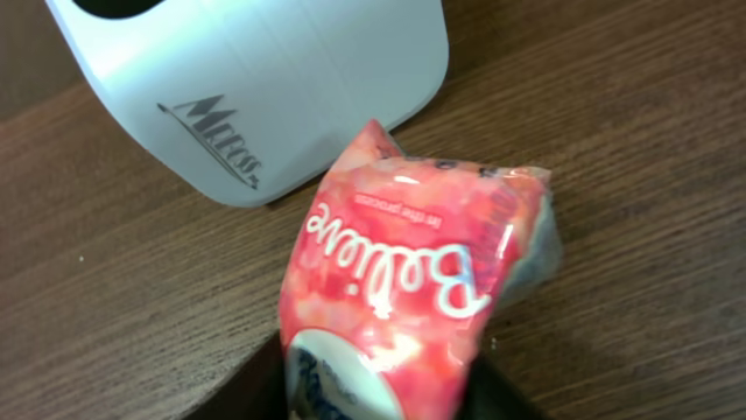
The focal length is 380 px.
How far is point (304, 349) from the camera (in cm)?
7.4
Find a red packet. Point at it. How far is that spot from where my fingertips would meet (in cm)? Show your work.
Where the fingertips would meet: at (368, 347), depth ≈ 9.5 cm
Red packet: at (428, 243), depth ≈ 6.8 cm
Ahead = object depth - fingertip depth = 6.8 - 9.5 = -2.7 cm
Right of the fingertips ≈ 1.1 cm
Down from the fingertips ≈ -2.9 cm
Total distance = √(ahead² + right² + down²) = √((-2.7)² + 1.1² + (-2.9)²) = 4.1 cm
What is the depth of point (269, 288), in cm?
12.5
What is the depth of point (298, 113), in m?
0.110
